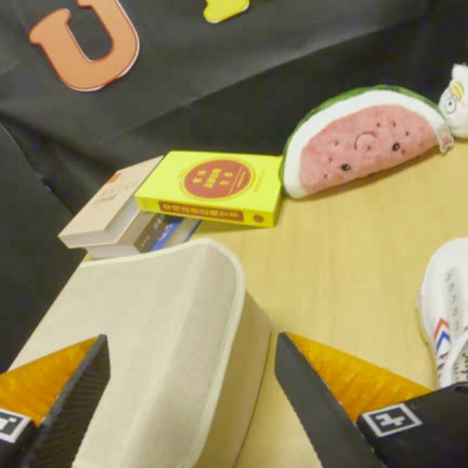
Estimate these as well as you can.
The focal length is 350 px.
Is a right pan the correct fix for the watermelon-slice plush being off-centre? -> yes
If the watermelon-slice plush were knocked straight sideways toward the closer of the photo's left and right edges, which edge would it head for, left or right? -> right
